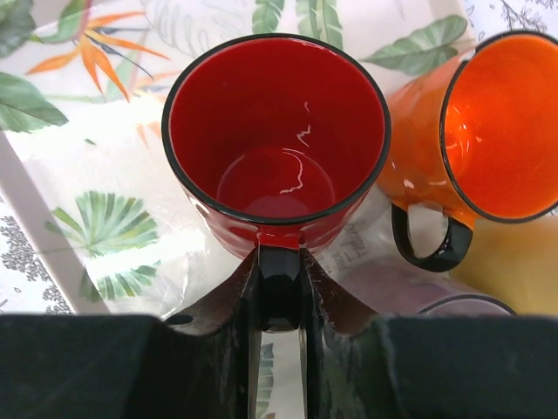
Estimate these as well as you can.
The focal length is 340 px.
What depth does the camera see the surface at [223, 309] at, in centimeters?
Estimated at 8.1 centimetres.
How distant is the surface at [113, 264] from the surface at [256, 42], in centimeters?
Looks like 16.1 centimetres.
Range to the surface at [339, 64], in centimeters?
I'd estimate 14.3 centimetres.
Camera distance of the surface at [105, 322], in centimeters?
Maybe 3.4 centimetres.
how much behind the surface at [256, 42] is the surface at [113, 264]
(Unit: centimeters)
Roughly 7.3 centimetres farther from the camera.
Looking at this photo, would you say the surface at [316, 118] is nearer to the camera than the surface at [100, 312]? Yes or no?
Yes.
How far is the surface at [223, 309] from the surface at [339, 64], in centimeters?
It comes to 11.2 centimetres.
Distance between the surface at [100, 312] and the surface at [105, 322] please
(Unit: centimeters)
My estimate is 21.4 centimetres.
